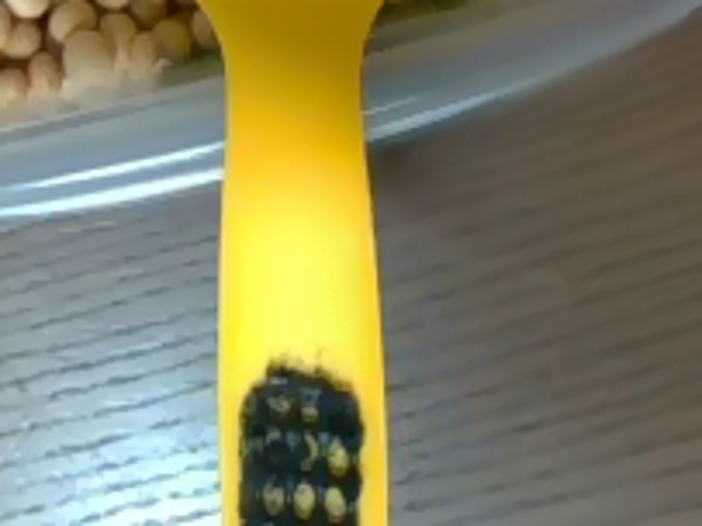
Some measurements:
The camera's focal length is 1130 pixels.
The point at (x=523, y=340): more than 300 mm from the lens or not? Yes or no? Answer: no
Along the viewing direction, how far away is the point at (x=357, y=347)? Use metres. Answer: 0.143 m
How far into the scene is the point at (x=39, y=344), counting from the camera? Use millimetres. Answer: 223 mm
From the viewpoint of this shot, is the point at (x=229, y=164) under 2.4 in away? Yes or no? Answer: no
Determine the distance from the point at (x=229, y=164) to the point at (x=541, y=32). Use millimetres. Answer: 45 mm
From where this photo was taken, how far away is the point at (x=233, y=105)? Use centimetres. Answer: 13.9 cm
